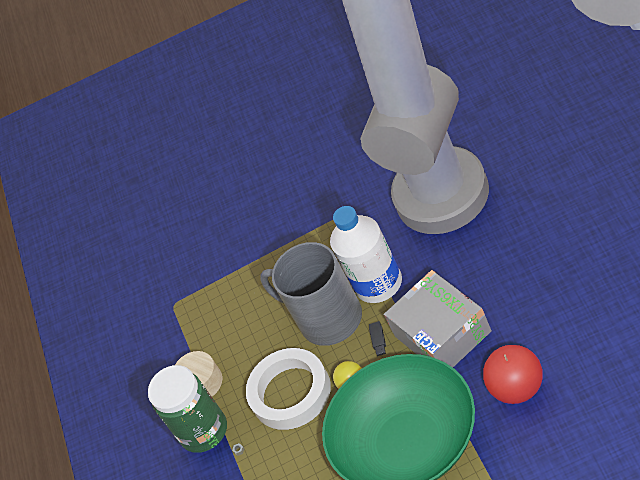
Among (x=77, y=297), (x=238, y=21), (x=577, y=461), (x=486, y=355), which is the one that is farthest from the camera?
(x=238, y=21)

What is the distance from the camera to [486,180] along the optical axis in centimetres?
215.7

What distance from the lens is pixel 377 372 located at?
200.6 cm

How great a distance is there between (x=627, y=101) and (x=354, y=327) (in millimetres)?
493

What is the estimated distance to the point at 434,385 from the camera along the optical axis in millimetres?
1988

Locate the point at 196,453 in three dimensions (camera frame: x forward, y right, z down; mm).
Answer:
(2065, -160, 277)

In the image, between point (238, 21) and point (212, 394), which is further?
point (238, 21)

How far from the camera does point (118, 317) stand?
2.245 m

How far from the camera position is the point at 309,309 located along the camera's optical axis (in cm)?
203.4

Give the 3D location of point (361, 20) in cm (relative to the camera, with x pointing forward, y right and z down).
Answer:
(186.5, 4.9, -25.7)

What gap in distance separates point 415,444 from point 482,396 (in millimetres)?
103

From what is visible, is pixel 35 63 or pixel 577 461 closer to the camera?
pixel 577 461

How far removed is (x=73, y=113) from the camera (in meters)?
2.528

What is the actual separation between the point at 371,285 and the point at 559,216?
26.6cm

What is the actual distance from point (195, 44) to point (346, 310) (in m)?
0.658

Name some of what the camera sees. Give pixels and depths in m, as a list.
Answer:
- bottle (364,256): 2.039 m
- jar (187,408): 1.985 m

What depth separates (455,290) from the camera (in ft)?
6.621

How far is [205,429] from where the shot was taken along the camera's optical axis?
2.024 metres
